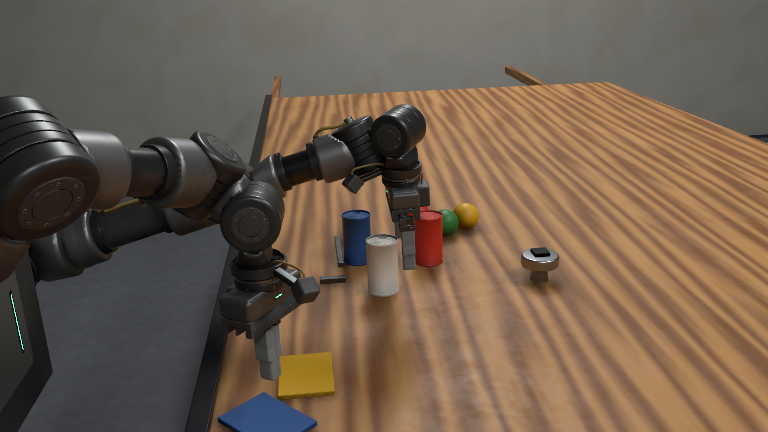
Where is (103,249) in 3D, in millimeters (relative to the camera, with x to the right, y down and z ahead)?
(-462, 55, 1202)

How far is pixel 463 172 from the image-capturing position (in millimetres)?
2068

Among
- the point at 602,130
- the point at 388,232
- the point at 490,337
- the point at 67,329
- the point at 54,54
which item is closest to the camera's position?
the point at 490,337

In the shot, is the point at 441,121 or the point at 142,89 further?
the point at 142,89

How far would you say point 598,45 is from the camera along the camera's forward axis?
553.6 centimetres

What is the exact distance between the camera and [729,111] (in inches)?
229.49

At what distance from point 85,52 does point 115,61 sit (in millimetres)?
208

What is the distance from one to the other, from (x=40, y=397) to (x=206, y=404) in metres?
1.91

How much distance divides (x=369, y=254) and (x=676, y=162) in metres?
1.20

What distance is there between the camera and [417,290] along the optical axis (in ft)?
4.40

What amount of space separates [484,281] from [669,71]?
491.2 centimetres

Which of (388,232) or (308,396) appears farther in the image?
(388,232)

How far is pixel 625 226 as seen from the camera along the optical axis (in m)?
1.62

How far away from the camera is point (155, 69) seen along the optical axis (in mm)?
5232

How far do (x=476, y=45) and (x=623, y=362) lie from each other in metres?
4.61

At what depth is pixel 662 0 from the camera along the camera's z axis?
5.48 meters

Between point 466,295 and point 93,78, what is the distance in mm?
4619

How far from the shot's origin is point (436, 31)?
211.27 inches

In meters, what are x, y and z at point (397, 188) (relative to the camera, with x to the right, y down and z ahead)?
(0.022, -0.044, 1.180)

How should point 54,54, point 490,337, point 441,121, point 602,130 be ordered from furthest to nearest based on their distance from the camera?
point 54,54, point 441,121, point 602,130, point 490,337

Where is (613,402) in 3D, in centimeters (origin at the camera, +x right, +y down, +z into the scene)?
(31.1, 25.2, 98.8)

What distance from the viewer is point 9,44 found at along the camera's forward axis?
5069 millimetres

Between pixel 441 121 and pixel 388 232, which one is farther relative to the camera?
pixel 441 121
